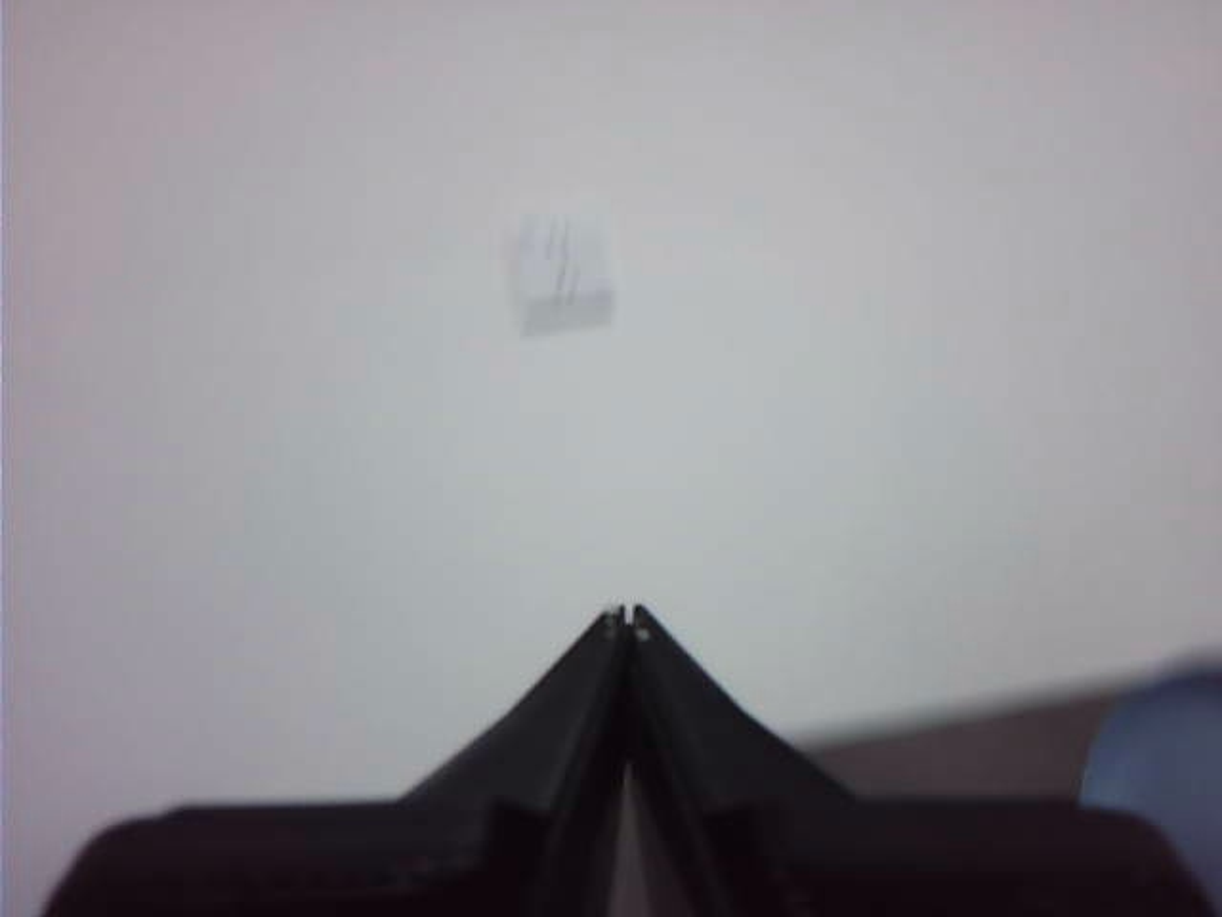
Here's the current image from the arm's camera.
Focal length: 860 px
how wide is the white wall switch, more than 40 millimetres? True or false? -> true
